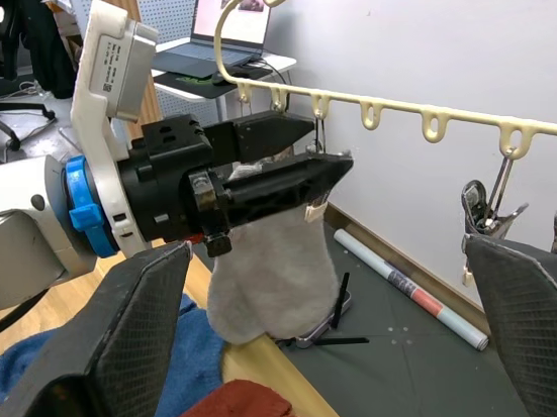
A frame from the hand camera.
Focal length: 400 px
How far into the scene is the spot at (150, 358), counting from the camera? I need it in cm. Approx. 7.7 centimeters.
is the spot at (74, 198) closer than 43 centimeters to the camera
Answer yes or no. Yes.
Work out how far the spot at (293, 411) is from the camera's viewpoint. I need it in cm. Approx. 32.8 centimeters.
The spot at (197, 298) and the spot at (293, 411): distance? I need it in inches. Approx. 6.4 inches.
